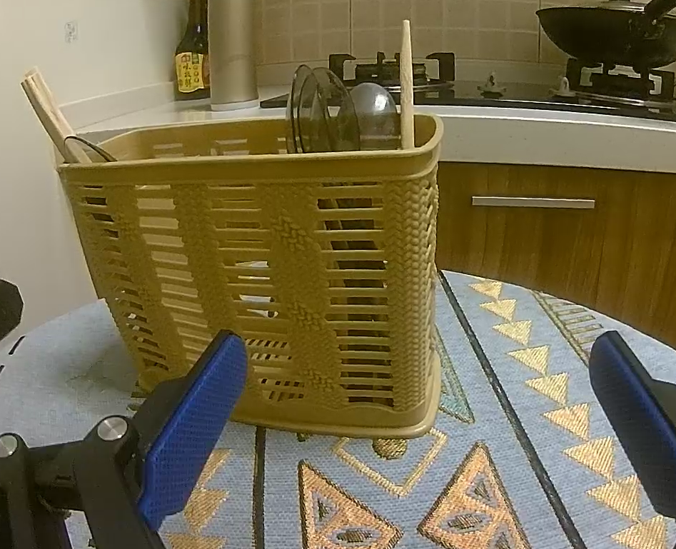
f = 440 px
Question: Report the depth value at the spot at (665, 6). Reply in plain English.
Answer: The depth of the spot at (665, 6) is 37.9 cm.

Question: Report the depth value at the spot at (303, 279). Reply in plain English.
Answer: The depth of the spot at (303, 279) is 17.4 cm.

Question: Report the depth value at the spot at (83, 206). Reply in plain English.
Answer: The depth of the spot at (83, 206) is 19.4 cm.

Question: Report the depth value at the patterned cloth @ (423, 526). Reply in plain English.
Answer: The depth of the patterned cloth @ (423, 526) is 16.6 cm.

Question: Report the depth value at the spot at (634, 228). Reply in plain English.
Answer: The depth of the spot at (634, 228) is 43.5 cm.

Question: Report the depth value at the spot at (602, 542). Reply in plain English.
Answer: The depth of the spot at (602, 542) is 13.7 cm.

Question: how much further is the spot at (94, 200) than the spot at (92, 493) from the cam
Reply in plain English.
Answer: Seen from the camera, the spot at (94, 200) lies further off than the spot at (92, 493) by about 13.1 cm.

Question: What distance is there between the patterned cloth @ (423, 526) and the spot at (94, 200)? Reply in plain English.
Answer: Measured point to point, the patterned cloth @ (423, 526) and the spot at (94, 200) are 20.9 cm apart.

